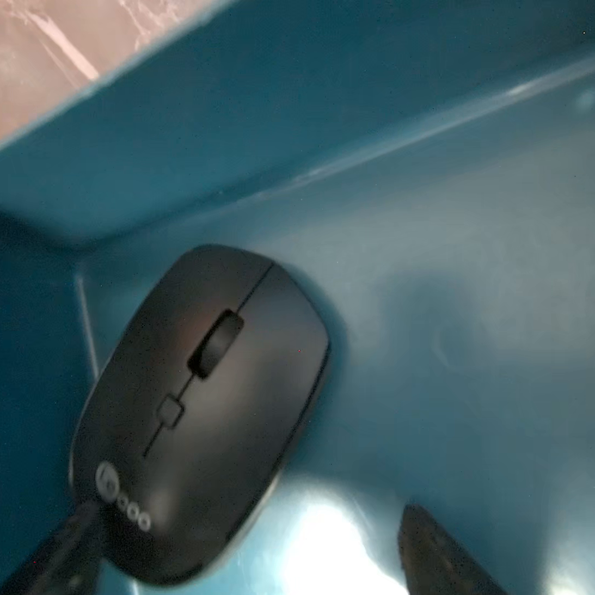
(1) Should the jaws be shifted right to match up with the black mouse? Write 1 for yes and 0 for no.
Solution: 0
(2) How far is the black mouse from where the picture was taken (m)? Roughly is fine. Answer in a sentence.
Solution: It's 0.10 m away.
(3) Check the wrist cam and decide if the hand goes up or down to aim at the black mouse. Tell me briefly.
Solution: Up in the wrist-cam view.
